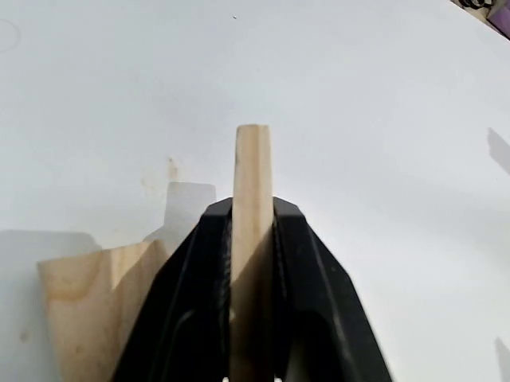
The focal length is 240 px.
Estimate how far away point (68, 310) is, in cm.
8.6
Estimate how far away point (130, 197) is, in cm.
11.5
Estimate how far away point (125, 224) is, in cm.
10.9
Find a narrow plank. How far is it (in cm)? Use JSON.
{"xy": [252, 203], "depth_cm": 7.6}
